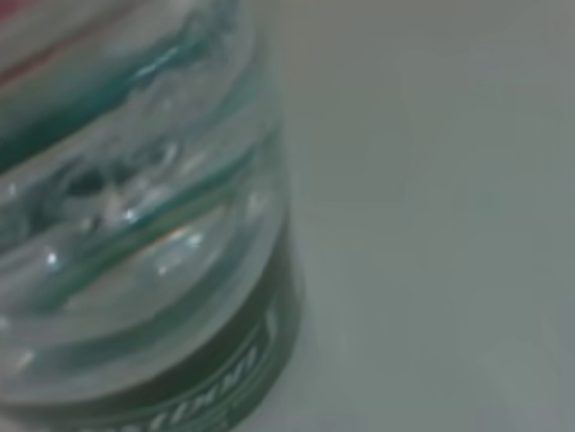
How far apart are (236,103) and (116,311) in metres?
0.124

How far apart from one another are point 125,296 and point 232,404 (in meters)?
0.058

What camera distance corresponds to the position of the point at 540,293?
0.214 metres

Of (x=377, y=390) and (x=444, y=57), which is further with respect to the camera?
(x=444, y=57)

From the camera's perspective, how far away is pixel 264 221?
0.130 meters

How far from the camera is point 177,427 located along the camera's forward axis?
0.159 m

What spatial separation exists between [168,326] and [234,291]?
11mm

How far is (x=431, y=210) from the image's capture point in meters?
0.222

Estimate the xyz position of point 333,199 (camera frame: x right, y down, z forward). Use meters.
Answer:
(0.010, -0.004, 0.225)

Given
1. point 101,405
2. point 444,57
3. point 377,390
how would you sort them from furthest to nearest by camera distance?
point 444,57
point 377,390
point 101,405

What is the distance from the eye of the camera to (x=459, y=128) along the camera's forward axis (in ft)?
0.752

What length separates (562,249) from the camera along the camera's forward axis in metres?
0.217

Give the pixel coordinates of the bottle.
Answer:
[86, 205]

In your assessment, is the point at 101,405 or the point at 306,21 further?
the point at 306,21

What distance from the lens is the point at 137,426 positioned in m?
0.151

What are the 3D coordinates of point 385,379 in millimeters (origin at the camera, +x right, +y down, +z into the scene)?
(20, 34, 209)

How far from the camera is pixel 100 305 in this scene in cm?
11.1

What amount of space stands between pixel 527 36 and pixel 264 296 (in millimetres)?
122
